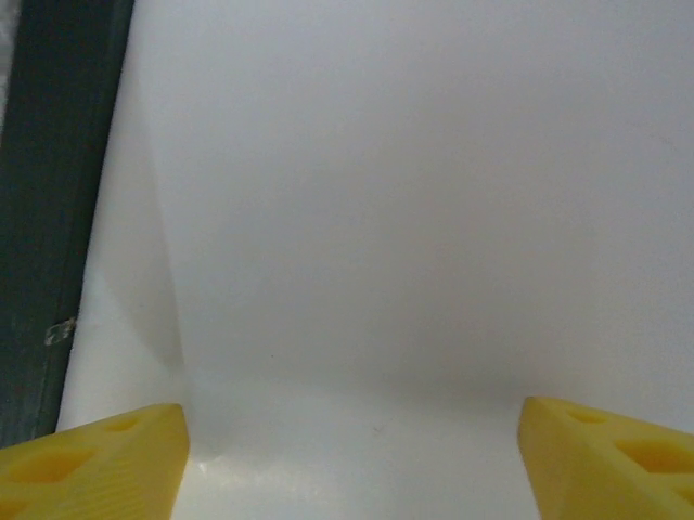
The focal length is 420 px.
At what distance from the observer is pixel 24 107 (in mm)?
90

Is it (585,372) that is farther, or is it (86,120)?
(585,372)

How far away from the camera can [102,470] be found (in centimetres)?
6.5

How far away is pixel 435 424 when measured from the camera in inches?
4.65

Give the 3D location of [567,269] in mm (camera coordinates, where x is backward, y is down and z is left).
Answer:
(-113, 2, -59)

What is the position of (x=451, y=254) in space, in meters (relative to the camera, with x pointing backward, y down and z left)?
(-0.112, -0.002, -0.027)

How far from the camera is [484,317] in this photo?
0.115 meters

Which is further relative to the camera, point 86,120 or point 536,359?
point 536,359

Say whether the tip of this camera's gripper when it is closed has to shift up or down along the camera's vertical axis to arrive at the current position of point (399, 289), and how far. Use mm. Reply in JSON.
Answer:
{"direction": "up", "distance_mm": 28}

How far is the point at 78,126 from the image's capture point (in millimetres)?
92

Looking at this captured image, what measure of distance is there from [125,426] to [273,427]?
4.6 cm

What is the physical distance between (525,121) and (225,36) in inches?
3.11

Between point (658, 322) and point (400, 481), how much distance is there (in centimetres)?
8.4

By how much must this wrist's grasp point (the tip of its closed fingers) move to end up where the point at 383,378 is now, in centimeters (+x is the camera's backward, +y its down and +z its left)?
(-2.3, -0.3, -0.9)

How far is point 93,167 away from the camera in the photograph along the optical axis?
9.8 centimetres

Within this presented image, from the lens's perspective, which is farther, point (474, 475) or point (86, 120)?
point (474, 475)

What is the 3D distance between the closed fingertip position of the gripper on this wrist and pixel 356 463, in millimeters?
34

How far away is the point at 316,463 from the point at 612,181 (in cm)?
11.1

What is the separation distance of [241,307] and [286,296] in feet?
0.041

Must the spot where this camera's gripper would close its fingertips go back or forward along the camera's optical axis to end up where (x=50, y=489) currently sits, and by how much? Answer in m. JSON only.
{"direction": "back", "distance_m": 0.033}

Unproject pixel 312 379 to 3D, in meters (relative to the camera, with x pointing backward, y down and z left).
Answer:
(-0.116, 0.033, 0.010)

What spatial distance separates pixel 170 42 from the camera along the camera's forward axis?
104mm

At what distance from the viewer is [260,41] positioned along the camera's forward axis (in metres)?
0.105

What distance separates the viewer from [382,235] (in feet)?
0.366
